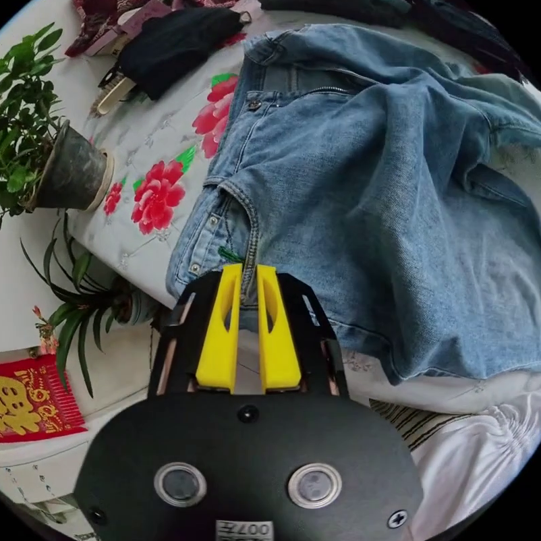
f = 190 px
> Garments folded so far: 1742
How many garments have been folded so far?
So far, 1742 garments have been folded.
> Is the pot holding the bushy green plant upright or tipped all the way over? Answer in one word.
Upright
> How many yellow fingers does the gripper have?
The gripper has two yellow fingers.
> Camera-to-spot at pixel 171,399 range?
4.6cm
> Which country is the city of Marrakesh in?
Morocco
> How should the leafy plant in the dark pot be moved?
Hold the pot, keep it upright
